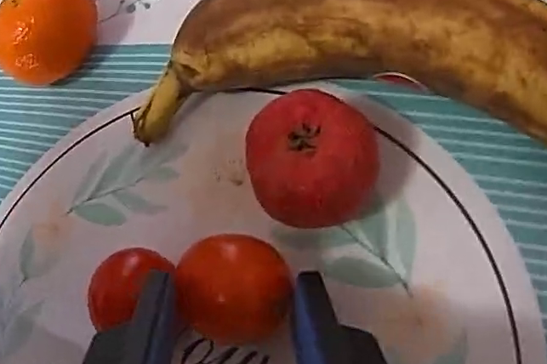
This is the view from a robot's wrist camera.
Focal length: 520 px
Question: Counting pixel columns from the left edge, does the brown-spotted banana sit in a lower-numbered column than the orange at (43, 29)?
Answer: no

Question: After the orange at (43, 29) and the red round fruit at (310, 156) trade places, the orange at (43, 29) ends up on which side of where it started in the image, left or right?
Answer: right

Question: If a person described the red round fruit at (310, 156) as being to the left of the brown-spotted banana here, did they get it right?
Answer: yes

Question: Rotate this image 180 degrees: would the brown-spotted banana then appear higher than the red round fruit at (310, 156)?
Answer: no

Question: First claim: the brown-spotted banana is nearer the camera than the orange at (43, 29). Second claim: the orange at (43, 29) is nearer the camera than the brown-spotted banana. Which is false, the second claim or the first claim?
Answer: the second claim

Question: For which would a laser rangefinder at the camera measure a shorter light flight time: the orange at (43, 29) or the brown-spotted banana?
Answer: the brown-spotted banana

